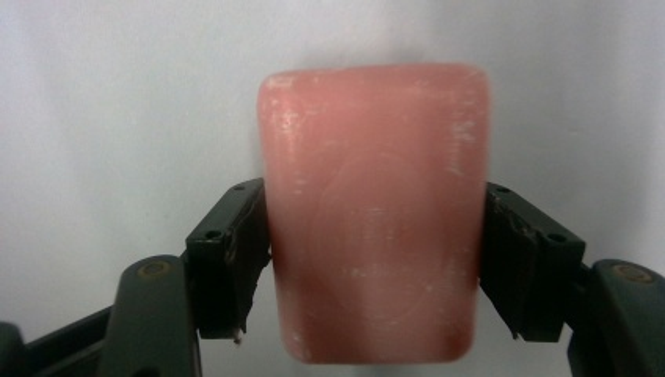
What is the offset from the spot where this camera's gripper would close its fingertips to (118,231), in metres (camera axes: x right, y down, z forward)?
(-0.083, 0.009, 0.005)

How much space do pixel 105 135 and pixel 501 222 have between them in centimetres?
11.7

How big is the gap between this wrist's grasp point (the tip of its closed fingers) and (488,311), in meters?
0.062

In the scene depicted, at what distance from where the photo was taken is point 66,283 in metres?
0.124

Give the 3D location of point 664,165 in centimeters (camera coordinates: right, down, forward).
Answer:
(10.3, -0.7, 10.6)

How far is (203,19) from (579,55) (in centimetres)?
10.9

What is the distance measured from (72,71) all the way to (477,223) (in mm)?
122

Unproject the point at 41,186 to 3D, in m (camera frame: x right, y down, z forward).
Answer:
(-0.098, -0.001, 0.114)

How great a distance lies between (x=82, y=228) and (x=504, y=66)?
147mm

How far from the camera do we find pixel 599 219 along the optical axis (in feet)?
0.364

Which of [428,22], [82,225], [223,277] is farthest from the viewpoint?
[82,225]

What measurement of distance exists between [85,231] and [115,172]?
2.6 centimetres

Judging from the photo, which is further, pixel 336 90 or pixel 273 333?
pixel 273 333

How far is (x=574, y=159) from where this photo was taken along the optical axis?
106 mm

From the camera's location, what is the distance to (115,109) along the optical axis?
0.106m

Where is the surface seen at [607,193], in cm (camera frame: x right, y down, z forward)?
(8.9, 0.2, 10.9)

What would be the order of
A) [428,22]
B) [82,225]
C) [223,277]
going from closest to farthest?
[223,277], [428,22], [82,225]

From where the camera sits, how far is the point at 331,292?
75 mm

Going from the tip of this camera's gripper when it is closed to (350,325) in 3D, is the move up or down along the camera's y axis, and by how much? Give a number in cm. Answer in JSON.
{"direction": "down", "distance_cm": 2.4}

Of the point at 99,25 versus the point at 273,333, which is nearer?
the point at 99,25

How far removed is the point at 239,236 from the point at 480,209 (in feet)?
0.166

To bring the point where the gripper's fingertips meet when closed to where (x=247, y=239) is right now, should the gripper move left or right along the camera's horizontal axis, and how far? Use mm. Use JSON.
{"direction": "left", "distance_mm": 27}

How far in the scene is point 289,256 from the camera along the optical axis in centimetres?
7.4

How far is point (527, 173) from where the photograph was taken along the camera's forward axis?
0.353ft

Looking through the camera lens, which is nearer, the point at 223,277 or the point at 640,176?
the point at 223,277

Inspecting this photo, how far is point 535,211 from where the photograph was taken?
73 mm

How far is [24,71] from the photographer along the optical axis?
10.4 centimetres
